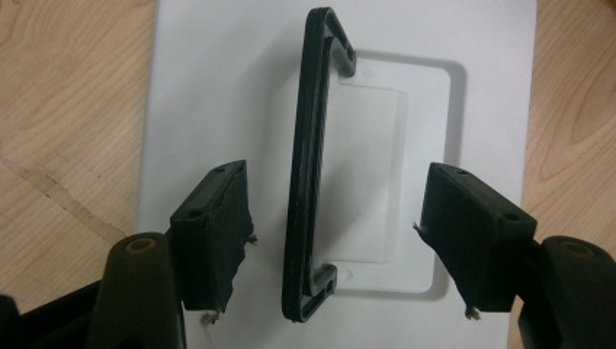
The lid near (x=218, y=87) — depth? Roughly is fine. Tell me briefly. 0.15 meters.
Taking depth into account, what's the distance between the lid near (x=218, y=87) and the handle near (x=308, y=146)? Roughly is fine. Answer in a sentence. The distance is about 0.08 meters.
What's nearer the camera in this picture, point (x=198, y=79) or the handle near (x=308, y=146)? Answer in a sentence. The handle near (x=308, y=146) is closer to the camera.
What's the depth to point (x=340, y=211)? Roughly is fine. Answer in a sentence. It's roughly 0.16 meters from the lens.
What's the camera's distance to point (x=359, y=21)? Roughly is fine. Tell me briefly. 0.15 meters.
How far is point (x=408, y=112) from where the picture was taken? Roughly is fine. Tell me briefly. Maybe 0.16 meters.
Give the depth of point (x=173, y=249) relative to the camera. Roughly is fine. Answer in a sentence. It's roughly 0.07 meters from the lens.
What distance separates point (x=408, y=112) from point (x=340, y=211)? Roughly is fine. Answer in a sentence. It comes to 0.06 meters.
